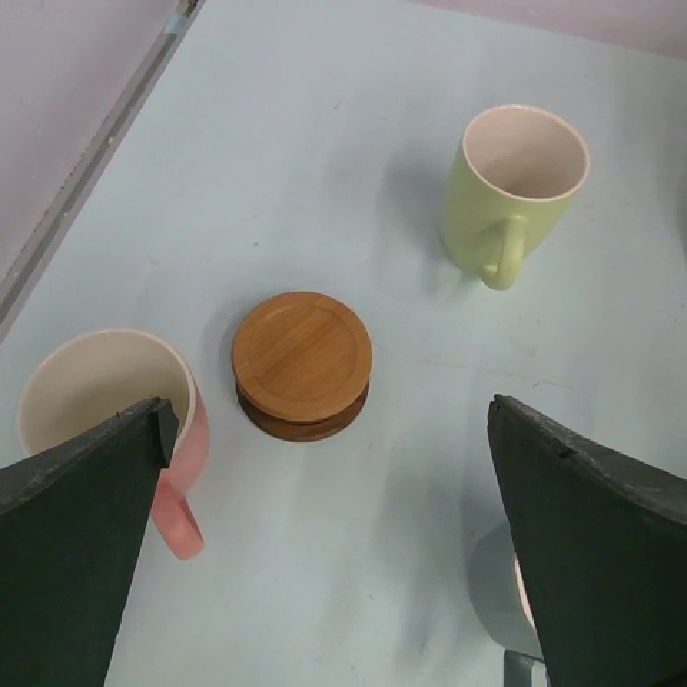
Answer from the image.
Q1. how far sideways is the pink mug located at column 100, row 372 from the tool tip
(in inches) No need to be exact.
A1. 5 to the left

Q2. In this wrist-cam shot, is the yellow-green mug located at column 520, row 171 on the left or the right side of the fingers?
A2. right

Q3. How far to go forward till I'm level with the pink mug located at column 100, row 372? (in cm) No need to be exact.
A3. 10

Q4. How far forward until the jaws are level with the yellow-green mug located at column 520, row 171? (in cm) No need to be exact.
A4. 26

